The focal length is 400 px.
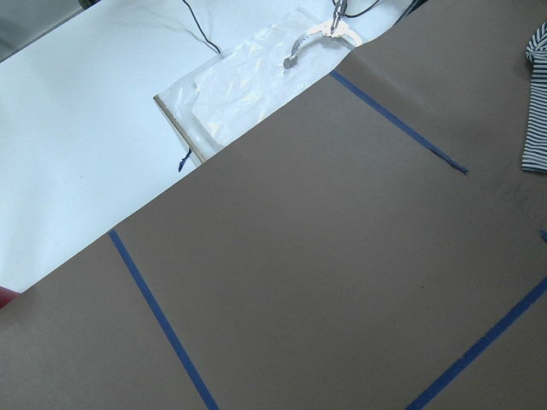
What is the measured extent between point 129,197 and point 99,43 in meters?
0.448

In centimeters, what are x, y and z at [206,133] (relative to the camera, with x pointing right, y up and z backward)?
(-12.5, 13.6, -73.6)

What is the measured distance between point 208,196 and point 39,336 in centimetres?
27.7

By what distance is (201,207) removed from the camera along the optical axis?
54.6cm

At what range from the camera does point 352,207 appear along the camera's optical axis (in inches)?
19.94

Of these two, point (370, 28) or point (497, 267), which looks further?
point (370, 28)

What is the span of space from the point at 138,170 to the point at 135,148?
0.054 meters

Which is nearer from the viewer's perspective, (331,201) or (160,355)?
(160,355)

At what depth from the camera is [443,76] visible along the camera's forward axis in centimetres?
57.5

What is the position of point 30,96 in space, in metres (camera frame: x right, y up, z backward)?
(-0.543, 0.248, -0.883)

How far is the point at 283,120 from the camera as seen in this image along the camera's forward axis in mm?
588

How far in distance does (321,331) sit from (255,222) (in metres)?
0.162

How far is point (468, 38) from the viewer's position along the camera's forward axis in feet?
1.965

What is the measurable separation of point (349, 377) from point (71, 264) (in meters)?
0.387

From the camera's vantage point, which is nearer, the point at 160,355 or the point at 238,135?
the point at 160,355

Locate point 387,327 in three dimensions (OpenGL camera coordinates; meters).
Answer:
(0.124, -0.132, -0.435)

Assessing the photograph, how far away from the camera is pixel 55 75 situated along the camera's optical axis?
0.900 metres

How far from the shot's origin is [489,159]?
50.4cm

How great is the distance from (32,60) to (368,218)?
899 millimetres

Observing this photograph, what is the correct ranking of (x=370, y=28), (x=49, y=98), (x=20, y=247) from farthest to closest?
(x=49, y=98)
(x=370, y=28)
(x=20, y=247)

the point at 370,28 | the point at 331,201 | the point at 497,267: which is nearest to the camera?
the point at 497,267

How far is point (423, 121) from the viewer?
0.546 meters

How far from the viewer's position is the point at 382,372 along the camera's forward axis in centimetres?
41.5
